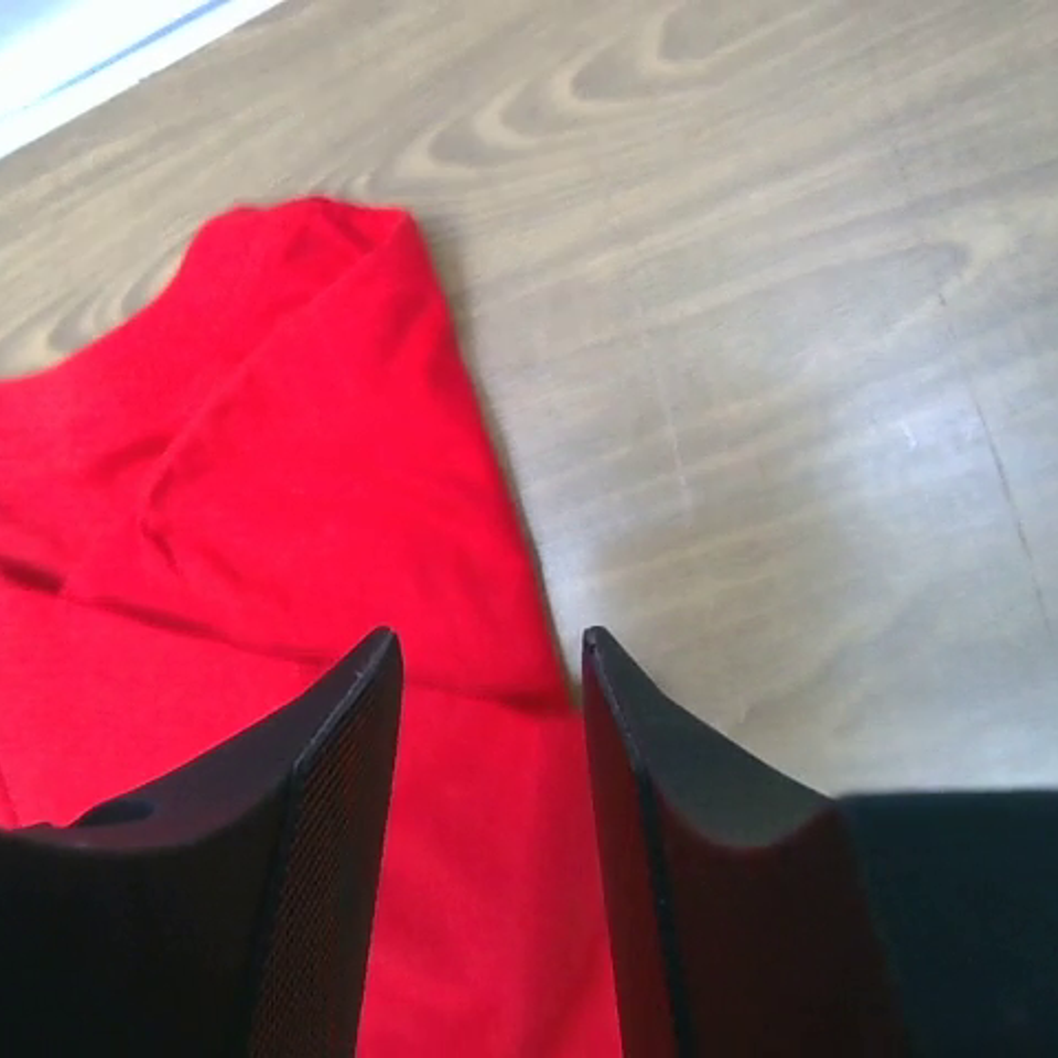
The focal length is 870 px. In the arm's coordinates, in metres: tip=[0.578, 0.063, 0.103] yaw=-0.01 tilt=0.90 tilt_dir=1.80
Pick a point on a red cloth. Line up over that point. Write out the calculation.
Red cloth: pixel (87, 563)
Spot straight below the gripper: (591, 604)
Gap right in the picture ~ -0.154 m
Gap up in the picture ~ 0.011 m
Picture right, in the arm's axes = (cos(yaw), sin(yaw)) = (cos(-0.01), sin(-0.01)) = (1.000, -0.010)
Picture up, in the arm's axes = (-sin(yaw), cos(yaw)) = (0.010, 1.000)
Move = gap right * picture right + gap up * picture up = -0.154 * (1.000, -0.010) + 0.011 * (0.010, 1.000) = (-0.154, 0.013) m
Goal = tip + move = (0.578, 0.063) + (-0.154, 0.013) = (0.424, 0.076) m
Distance to move = sqrt((-0.154)**2 + 0.013**2) = 0.155 m
Lined up already (within 0.02 m)? 0.155 >= 0.02, so no
